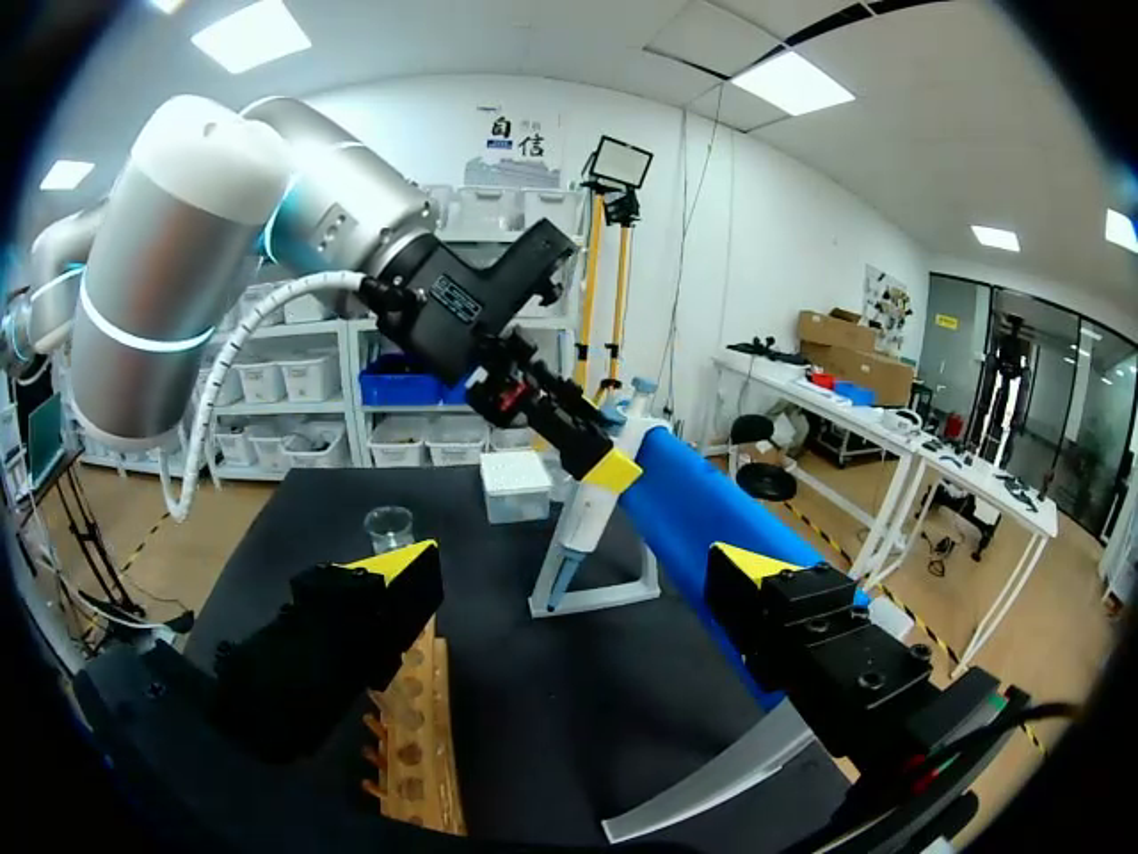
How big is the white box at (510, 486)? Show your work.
True size ~ 10.2 cm
Opposite edges: (484, 489), (549, 483)
Size in the image = sqrt((549 - 484)**2 + (489 - 483)**2) = 65 px
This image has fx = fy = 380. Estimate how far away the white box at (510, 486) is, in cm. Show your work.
Depth = focal length * true size / size in the image = 380 * 10.2 / 65 = 59.6 cm
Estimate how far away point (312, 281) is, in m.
0.137
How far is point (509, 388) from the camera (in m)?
0.186
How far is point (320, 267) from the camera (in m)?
0.163
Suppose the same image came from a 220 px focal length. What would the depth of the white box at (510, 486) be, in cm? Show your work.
Depth = focal length * true size / size in the image = 220 * 10.2 / 65 = 34.5 cm
